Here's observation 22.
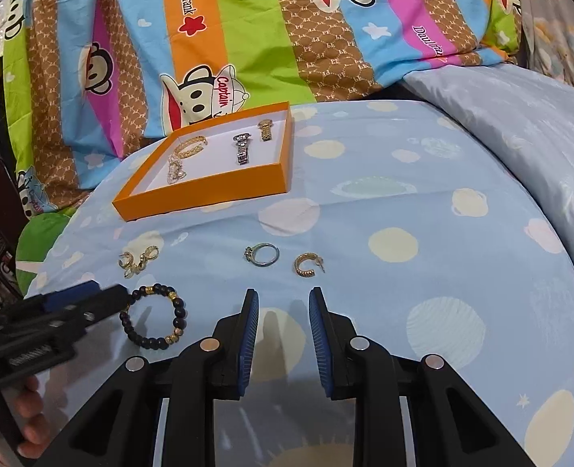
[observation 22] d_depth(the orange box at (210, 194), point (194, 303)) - 68 millimetres
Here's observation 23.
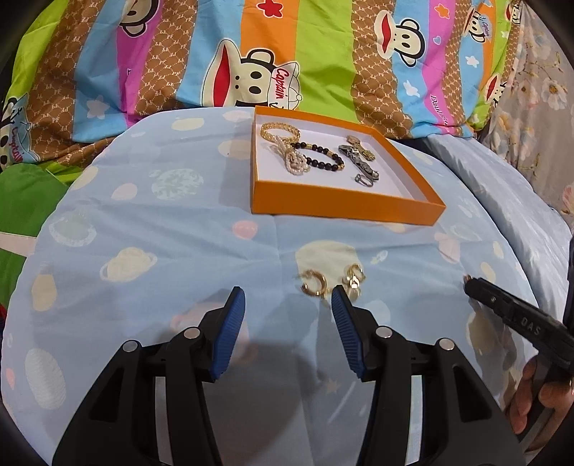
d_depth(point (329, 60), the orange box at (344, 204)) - 208 millimetres
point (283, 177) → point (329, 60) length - 396 millimetres
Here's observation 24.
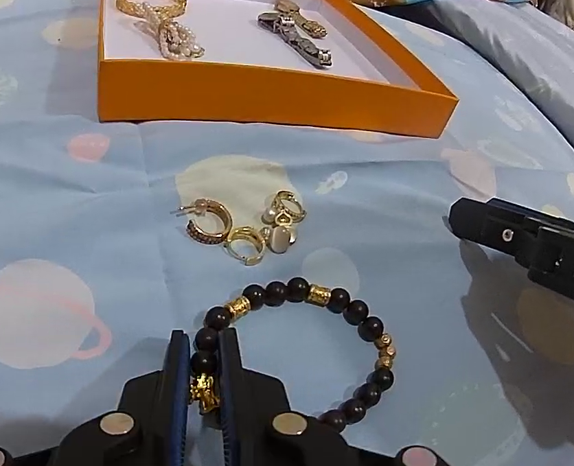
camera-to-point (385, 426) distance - 128 millimetres
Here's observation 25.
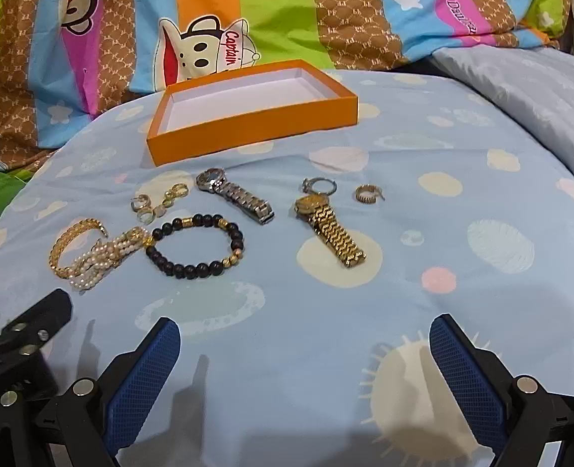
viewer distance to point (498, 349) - 120 millimetres
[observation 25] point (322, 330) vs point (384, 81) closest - point (322, 330)
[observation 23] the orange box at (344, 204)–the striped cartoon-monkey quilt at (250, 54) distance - 406 millimetres
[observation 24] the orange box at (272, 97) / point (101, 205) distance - 98 millimetres
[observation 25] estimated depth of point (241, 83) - 428 millimetres
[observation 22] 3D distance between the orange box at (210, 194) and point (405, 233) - 177 millimetres
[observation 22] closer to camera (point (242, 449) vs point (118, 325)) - point (242, 449)
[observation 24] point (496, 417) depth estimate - 141 millimetres
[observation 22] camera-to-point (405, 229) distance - 169 millimetres
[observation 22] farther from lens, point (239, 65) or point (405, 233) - point (239, 65)
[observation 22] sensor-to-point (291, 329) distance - 138 millimetres
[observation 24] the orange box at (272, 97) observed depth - 199 millimetres
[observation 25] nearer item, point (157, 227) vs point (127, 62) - point (157, 227)
